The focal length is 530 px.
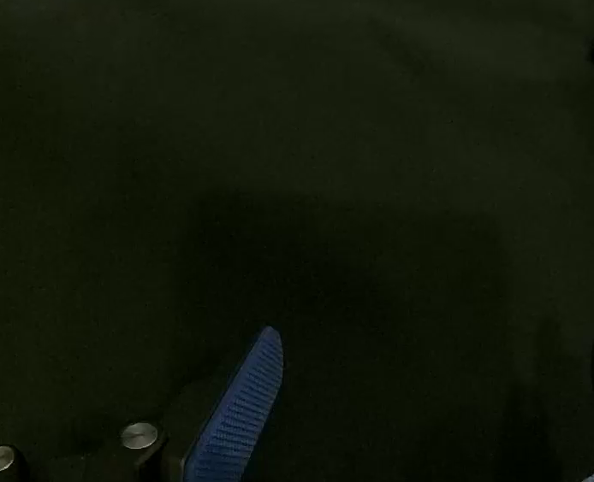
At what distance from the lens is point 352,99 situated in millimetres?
163

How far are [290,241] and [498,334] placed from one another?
0.07m

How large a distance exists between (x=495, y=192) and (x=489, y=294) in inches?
1.37

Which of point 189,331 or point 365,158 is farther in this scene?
point 365,158

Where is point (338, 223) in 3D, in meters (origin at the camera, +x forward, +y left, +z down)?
(0.149, -0.012, -0.005)

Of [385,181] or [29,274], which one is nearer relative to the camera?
[29,274]

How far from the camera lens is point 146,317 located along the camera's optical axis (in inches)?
5.16

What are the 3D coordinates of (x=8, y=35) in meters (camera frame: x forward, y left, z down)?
(0.151, 0.103, -0.064)

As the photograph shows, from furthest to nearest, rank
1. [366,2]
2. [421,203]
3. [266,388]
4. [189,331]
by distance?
1. [366,2]
2. [421,203]
3. [189,331]
4. [266,388]

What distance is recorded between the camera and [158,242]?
0.452ft

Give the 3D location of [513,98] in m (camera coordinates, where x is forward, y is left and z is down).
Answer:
(0.175, -0.078, -0.052)

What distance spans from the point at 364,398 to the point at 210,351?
0.136 ft

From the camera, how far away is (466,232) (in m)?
0.15

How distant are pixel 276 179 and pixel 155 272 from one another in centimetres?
4.3

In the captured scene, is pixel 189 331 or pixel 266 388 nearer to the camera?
pixel 266 388

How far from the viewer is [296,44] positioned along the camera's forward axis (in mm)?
168

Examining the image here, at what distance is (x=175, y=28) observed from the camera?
16.2 centimetres

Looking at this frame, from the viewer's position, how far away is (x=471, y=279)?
5.87 inches

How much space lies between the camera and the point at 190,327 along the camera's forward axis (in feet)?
0.44

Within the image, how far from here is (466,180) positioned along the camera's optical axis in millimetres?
160

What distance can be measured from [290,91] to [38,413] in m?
0.12

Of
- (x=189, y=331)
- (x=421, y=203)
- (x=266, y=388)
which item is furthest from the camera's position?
(x=421, y=203)
